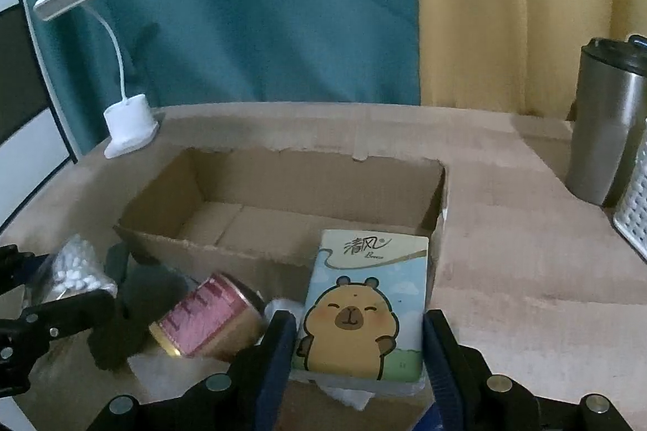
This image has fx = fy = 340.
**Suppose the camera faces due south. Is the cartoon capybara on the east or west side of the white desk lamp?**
West.

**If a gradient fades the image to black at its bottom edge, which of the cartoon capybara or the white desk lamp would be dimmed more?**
The cartoon capybara.

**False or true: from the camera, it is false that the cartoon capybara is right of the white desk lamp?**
False.

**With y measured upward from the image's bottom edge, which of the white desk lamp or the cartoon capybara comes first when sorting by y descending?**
The white desk lamp.

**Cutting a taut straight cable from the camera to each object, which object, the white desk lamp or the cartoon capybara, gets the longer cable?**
The white desk lamp.

